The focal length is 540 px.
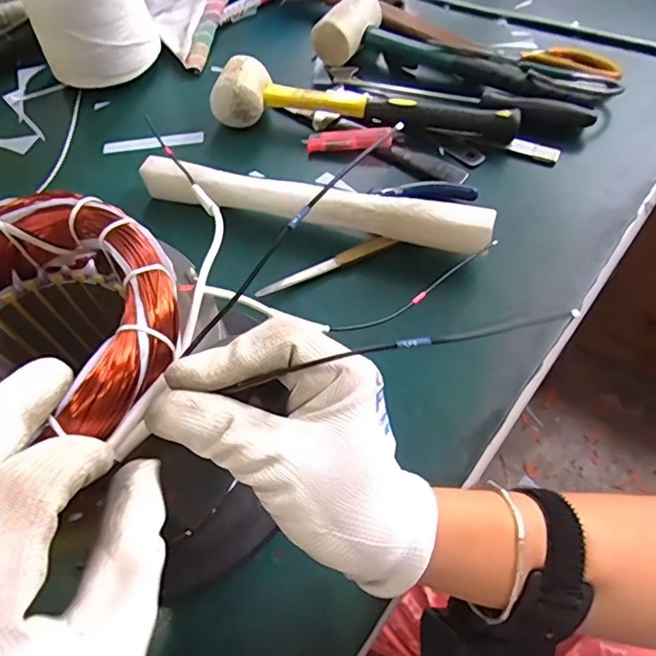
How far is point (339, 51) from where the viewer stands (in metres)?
0.561

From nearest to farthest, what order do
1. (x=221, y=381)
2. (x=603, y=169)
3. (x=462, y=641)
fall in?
(x=221, y=381) < (x=462, y=641) < (x=603, y=169)

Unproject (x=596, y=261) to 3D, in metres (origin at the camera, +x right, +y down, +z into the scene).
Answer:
(0.214, -0.053, 0.428)

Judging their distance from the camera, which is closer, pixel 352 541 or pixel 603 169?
pixel 352 541

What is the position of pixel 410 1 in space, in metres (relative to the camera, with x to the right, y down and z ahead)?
(0.097, -0.384, 0.633)

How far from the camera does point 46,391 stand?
0.180 m

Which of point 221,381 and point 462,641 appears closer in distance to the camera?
point 221,381

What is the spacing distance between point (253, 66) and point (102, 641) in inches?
19.07

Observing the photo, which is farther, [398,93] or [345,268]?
[398,93]

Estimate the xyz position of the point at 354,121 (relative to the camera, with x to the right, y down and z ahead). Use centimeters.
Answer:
(2.5, -19.9, 51.9)

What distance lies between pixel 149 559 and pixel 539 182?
0.430 m

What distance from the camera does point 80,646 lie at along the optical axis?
0.156 m

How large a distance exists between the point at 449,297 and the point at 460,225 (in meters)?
0.057

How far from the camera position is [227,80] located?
0.498 metres

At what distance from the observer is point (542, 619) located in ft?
0.806

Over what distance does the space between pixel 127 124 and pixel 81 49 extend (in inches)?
3.19

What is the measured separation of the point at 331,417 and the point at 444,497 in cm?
8.0

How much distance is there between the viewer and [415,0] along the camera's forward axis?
642 mm

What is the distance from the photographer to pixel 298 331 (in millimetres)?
205

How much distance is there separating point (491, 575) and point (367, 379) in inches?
4.35

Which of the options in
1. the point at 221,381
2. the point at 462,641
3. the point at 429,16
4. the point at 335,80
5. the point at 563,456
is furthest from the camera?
the point at 563,456

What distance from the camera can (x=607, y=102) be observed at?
51.3 centimetres

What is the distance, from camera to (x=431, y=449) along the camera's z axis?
1.152 feet
